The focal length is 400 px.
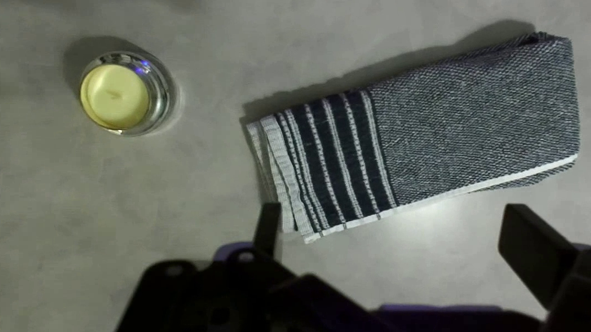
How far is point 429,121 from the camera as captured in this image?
412 millimetres

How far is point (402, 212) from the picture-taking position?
1.556ft

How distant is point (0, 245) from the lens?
0.46 meters

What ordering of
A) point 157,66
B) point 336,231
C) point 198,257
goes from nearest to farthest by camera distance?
1. point 157,66
2. point 336,231
3. point 198,257

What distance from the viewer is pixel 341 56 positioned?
42.5 cm

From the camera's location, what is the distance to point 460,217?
482 mm

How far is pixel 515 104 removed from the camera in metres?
0.40

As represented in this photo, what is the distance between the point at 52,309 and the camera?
1.574ft

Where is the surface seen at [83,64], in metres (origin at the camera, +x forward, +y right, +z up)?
(0.414, -0.209, 0.100)

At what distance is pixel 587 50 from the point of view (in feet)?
1.45

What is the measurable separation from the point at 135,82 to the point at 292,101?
154 millimetres

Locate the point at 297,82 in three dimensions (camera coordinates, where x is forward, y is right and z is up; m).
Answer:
(0.429, 0.003, 0.088)

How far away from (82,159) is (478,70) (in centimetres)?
41.5

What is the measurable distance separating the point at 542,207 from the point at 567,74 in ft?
0.58

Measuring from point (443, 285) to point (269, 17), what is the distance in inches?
15.06

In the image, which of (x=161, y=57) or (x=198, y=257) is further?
(x=198, y=257)

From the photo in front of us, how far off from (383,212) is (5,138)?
1.300ft

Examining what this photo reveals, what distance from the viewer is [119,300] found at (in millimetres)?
482

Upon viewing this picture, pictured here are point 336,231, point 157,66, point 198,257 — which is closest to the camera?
point 157,66

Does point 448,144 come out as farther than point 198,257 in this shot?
No

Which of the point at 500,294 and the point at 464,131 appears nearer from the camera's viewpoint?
the point at 464,131

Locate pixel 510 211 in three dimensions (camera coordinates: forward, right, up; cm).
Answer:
(14.9, 8.2, -1.7)

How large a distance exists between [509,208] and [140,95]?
313mm
